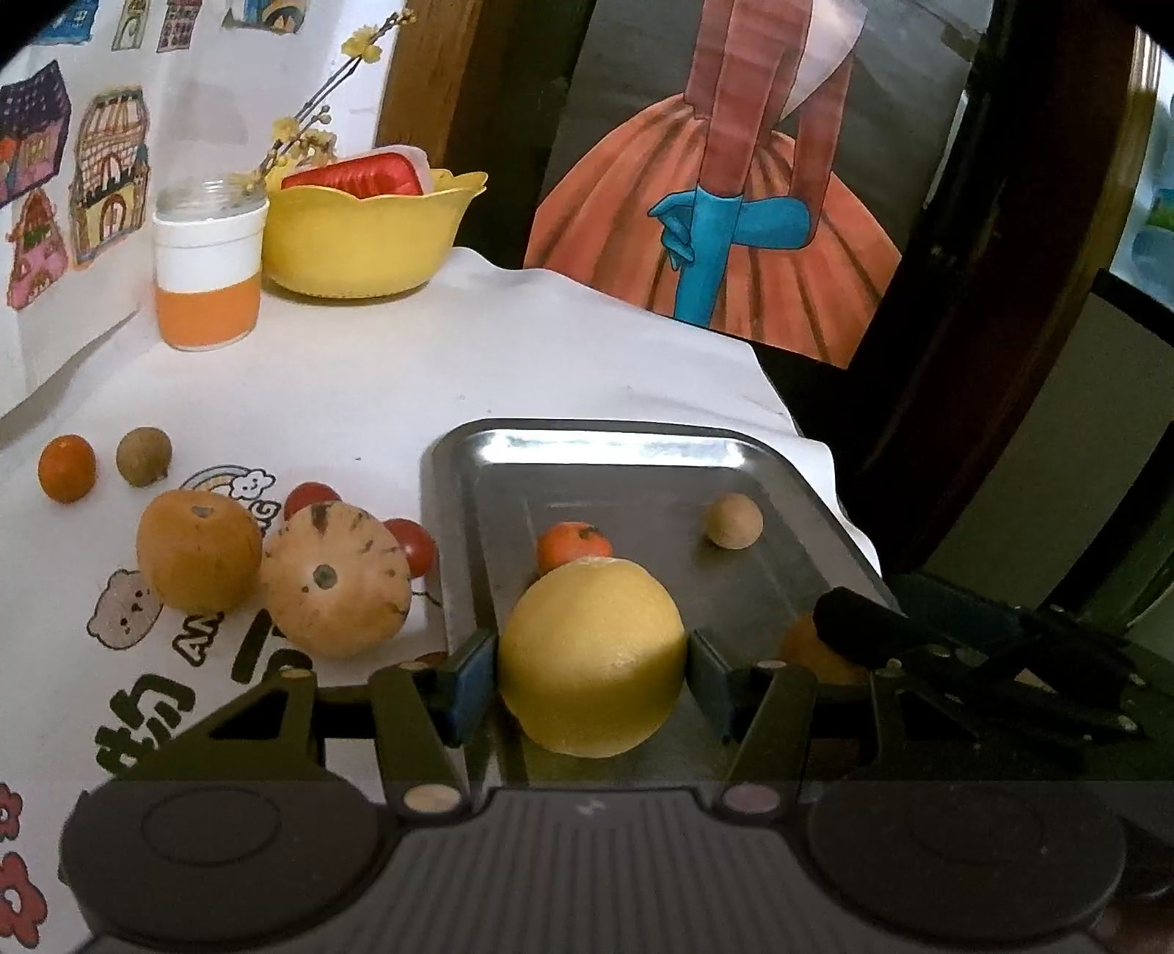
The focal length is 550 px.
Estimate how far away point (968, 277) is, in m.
0.717
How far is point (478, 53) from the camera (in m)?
0.414
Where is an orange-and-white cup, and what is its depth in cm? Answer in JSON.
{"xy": [210, 227], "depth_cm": 23.1}
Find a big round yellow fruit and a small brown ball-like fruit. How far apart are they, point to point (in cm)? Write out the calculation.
Big round yellow fruit: pixel (593, 643), depth ≈ 12.9 cm
Small brown ball-like fruit: pixel (144, 452), depth ≈ 18.1 cm
Gap across the image ≈ 20.7 cm
Depth gap = 18.1 - 12.9 = 5.2 cm
Total distance = √(gap across the image² + depth gap²) = √(20.7² + 5.2²) = 21.3 cm
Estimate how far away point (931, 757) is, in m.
0.060
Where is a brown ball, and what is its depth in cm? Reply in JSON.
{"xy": [197, 544], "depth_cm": 14.1}
